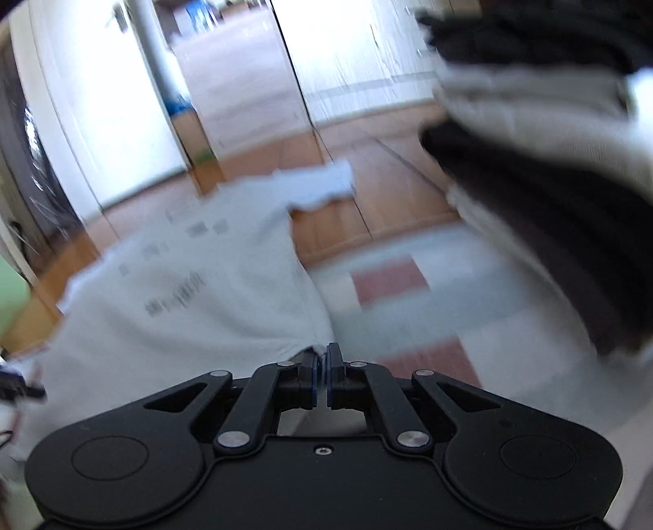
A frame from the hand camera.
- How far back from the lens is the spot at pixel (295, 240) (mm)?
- about 438 mm
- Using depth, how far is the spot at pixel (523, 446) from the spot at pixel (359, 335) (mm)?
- about 206 mm
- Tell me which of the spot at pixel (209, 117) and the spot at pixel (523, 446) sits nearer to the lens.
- the spot at pixel (523, 446)
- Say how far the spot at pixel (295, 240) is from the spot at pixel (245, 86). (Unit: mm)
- about 1010 mm
